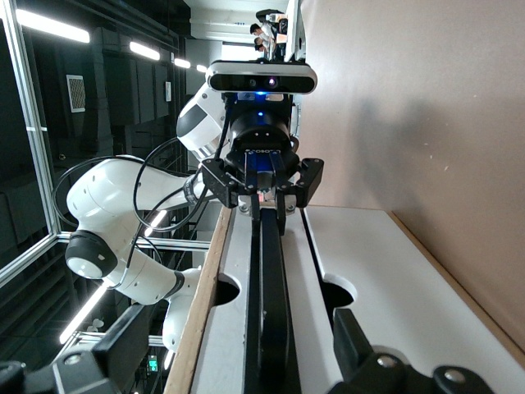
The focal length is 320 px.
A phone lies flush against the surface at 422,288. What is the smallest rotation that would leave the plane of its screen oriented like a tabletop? Roughly 89 degrees.
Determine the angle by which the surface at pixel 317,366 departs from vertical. Roughly 0 degrees.
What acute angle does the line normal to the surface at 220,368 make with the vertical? Roughly 87 degrees.
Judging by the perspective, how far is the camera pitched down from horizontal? Roughly 1 degree.
